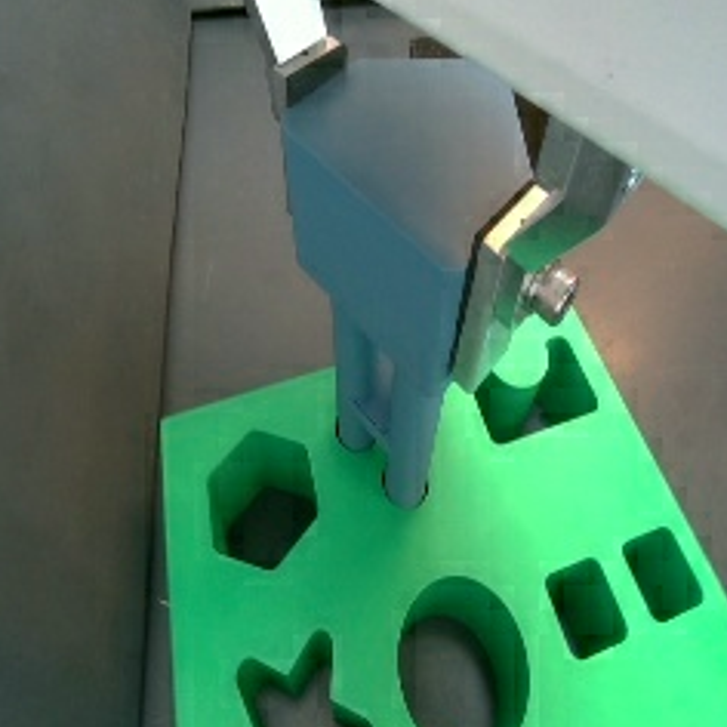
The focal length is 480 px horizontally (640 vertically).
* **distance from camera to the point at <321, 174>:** 13.5 centimeters
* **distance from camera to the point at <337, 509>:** 22.2 centimeters
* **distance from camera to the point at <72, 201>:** 29.8 centimeters
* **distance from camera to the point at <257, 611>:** 20.1 centimeters
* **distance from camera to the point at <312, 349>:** 32.3 centimeters
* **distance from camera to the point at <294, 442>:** 23.8 centimeters
